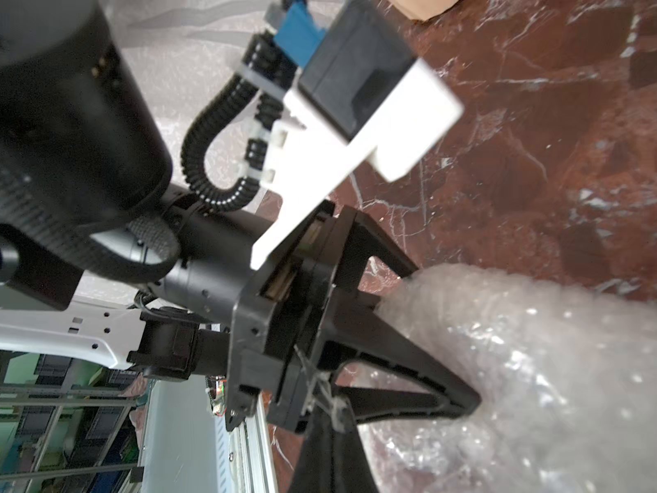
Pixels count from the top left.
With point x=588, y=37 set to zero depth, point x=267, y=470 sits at 4.7 inches.
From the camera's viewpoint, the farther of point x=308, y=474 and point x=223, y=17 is point x=223, y=17.
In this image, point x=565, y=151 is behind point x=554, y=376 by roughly 3.7 inches.
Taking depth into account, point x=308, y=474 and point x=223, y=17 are 24.8 inches apart.
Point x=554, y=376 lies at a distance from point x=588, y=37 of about 9.1 inches.
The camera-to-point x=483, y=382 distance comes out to 4.2 inches.
